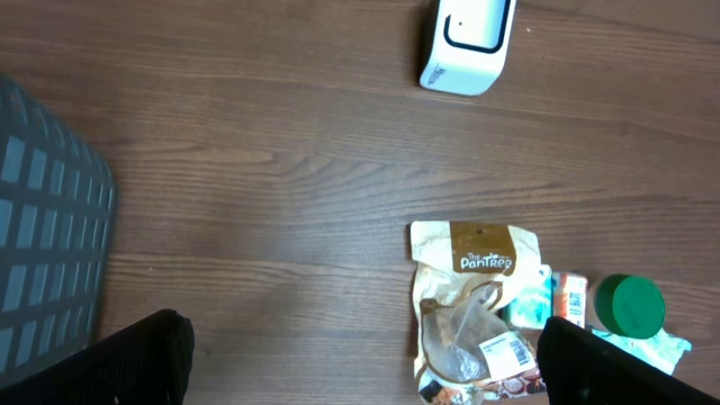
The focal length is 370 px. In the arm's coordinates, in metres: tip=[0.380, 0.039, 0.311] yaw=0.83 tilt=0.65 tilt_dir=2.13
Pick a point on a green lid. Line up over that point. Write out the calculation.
Green lid: pixel (628, 297)
Going straight down, the gripper lands at: (303, 281)
Error right in the image ≈ 0.333 m
Error up in the image ≈ -0.014 m
Image right, in the arm's axes = (cos(yaw), sin(yaw)) = (cos(0.83), sin(0.83)) = (0.675, 0.738)
Image up, in the arm's axes = (-sin(yaw), cos(yaw)) = (-0.738, 0.675)
Move = error right * image right + error up * image up = 0.333 * (0.675, 0.738) + (-0.014) * (-0.738, 0.675) = (0.235, 0.236) m
Target = tip + move = (0.380, 0.039) + (0.235, 0.236) = (0.615, 0.275) m
Distance to move = sqrt(0.235^2 + 0.236^2) = 0.333 m
Already lined up (within 0.02 m)? 0.333 >= 0.02, so no
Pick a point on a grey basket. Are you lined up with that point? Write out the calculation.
Grey basket: pixel (59, 190)
Going straight down, the gripper lands at: (303, 281)
Error right in the image ≈ -0.179 m
Error up in the image ≈ 0.068 m
Image right, in the arm's axes = (cos(yaw), sin(yaw)) = (cos(0.83), sin(0.83)) = (0.675, 0.738)
Image up, in the arm's axes = (-sin(yaw), cos(yaw)) = (-0.738, 0.675)
Move = error right * image right + error up * image up = -0.179 * (0.675, 0.738) + 0.068 * (-0.738, 0.675) = (-0.171, -0.086) m
Target = tip + move = (0.380, 0.039) + (-0.171, -0.086) = (0.209, -0.047) m
Distance to move = sqrt((-0.171)^2 + (-0.086)^2) = 0.191 m
Lined up (within 0.02 m)? 0.191 >= 0.02, so no
